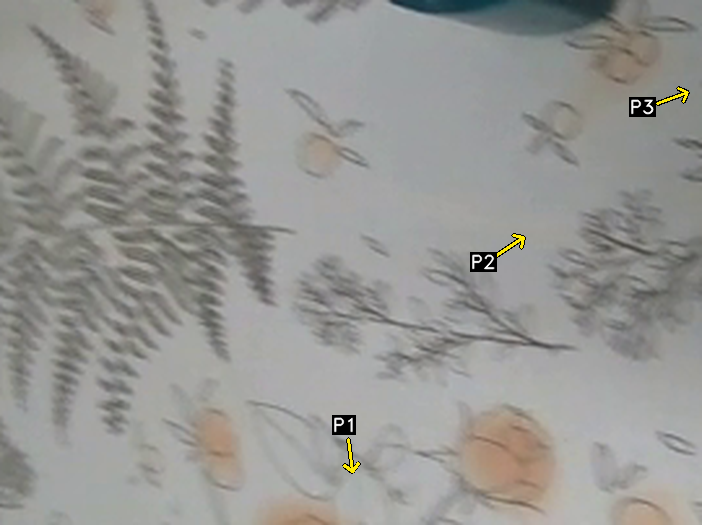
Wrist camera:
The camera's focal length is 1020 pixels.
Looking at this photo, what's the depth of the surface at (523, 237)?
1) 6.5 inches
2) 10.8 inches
1) 6.5 inches
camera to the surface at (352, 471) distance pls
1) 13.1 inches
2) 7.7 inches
2) 7.7 inches
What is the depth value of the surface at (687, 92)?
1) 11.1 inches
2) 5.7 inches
2) 5.7 inches
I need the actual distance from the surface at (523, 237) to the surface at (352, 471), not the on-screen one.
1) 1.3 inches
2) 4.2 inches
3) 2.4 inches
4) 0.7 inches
3) 2.4 inches
